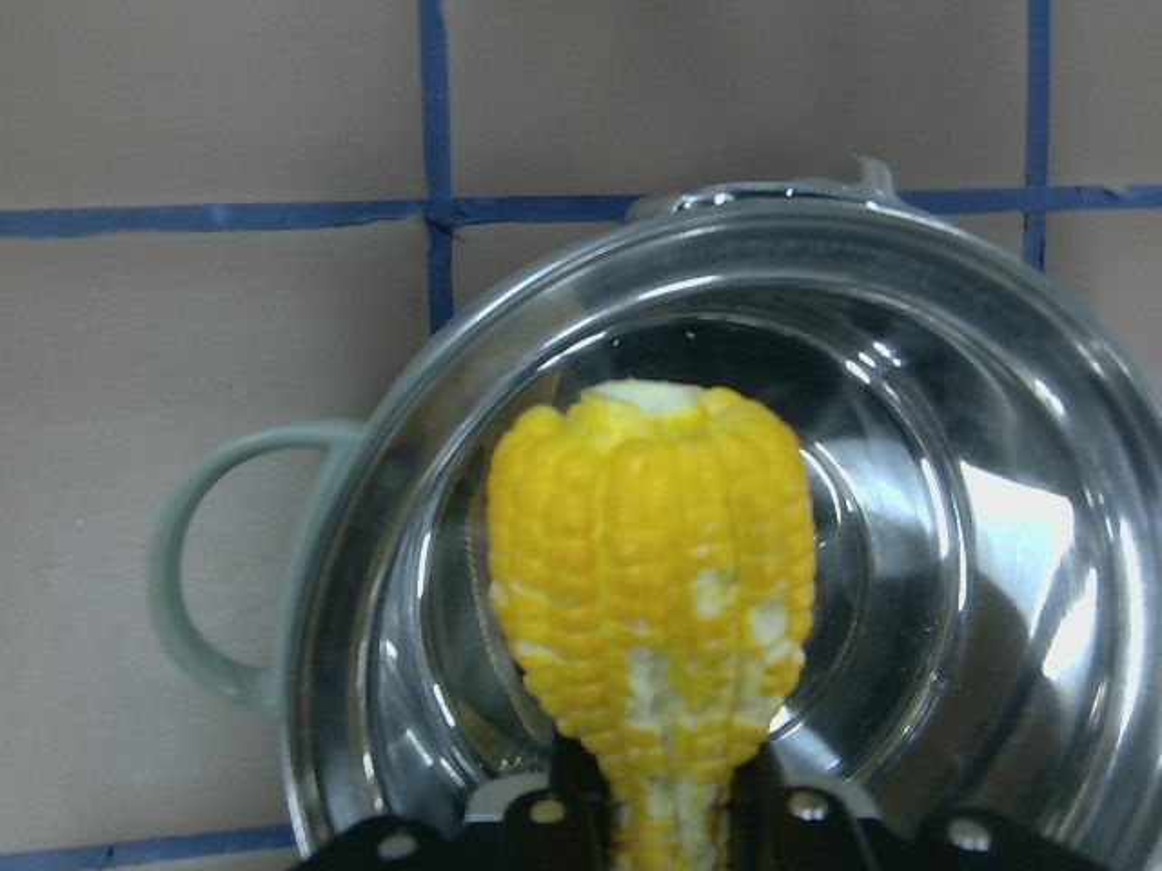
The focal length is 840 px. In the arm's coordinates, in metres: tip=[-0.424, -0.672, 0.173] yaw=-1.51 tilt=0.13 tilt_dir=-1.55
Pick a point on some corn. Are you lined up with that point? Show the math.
Corn: pixel (650, 534)
Going straight down, the gripper lands at: (651, 739)
Offset right in the image: about -0.007 m
Offset up in the image: about 0.049 m
Image right, in the arm's axes = (cos(yaw), sin(yaw)) = (cos(-1.51), sin(-1.51)) = (0.061, -0.998)
Image up, in the arm's axes = (-sin(yaw), cos(yaw)) = (0.998, 0.061)
Move = offset right * image right + offset up * image up = -0.007 * (0.061, -0.998) + 0.049 * (0.998, 0.061) = (0.048, 0.010) m
New position = tip + move = (-0.424, -0.672) + (0.048, 0.010) = (-0.376, -0.662) m
Distance to move = sqrt(0.048^2 + 0.010^2) = 0.049 m
Lined up (within 0.02 m)? 0.049 >= 0.02, so no
